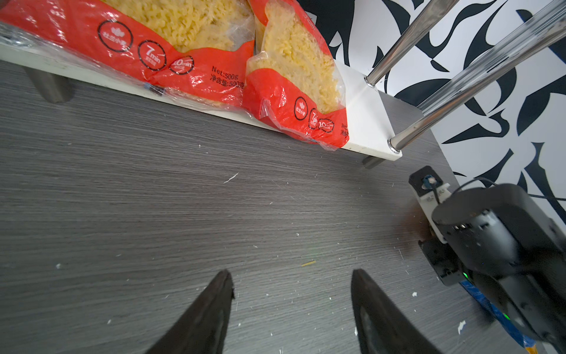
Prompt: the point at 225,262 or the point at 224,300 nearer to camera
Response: The point at 224,300

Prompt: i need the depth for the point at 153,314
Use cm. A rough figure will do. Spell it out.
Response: Seventeen centimetres

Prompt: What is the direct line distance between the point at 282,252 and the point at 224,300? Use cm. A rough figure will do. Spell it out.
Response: Seventeen centimetres

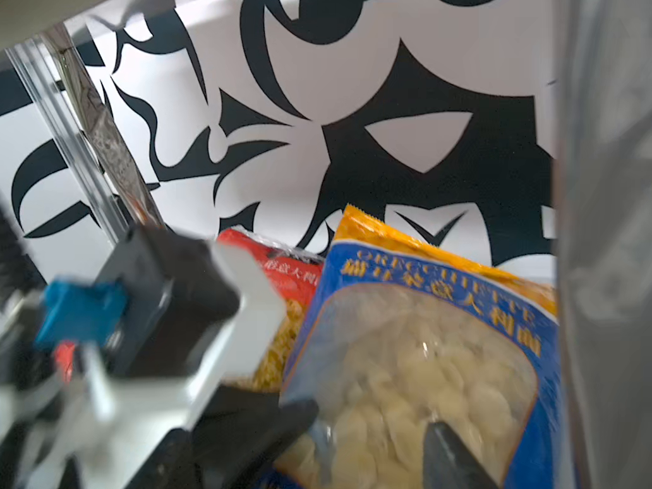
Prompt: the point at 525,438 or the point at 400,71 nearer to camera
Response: The point at 525,438

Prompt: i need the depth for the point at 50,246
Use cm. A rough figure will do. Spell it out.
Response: Seventy-one centimetres

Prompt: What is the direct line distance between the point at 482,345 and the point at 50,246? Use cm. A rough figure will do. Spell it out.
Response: Seventy-three centimetres

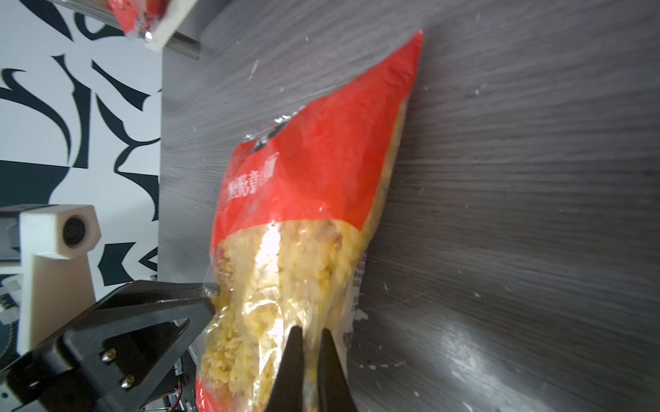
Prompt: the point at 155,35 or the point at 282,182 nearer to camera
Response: The point at 282,182

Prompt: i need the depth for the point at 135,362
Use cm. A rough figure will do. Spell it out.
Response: Fifteen centimetres

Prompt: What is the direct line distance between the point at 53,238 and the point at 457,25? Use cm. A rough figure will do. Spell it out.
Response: Twenty-five centimetres

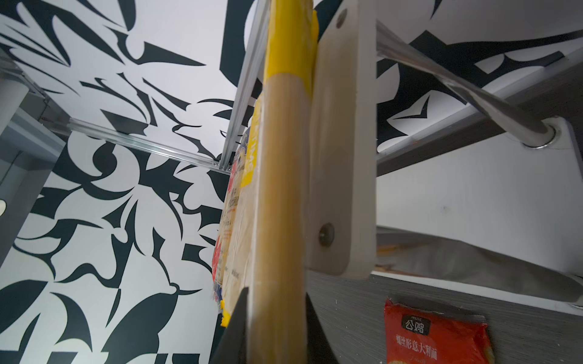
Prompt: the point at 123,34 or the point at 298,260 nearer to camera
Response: The point at 298,260

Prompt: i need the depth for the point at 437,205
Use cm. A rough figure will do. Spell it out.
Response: Thirty-three centimetres

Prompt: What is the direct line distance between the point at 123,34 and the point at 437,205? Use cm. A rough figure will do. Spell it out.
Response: Sixty-two centimetres

